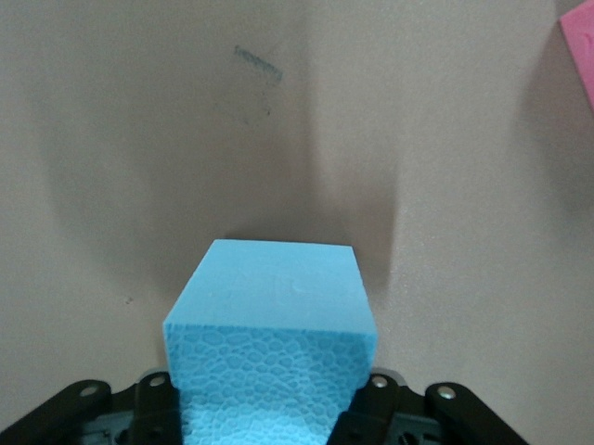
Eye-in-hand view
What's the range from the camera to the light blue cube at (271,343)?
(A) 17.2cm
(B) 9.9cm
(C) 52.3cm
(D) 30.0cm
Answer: B
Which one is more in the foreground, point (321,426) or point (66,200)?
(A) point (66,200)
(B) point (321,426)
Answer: B
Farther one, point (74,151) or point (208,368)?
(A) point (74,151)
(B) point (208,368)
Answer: A
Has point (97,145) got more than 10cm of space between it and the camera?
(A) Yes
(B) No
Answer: A
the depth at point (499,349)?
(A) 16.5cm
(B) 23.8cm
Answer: A
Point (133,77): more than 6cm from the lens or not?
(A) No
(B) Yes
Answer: B
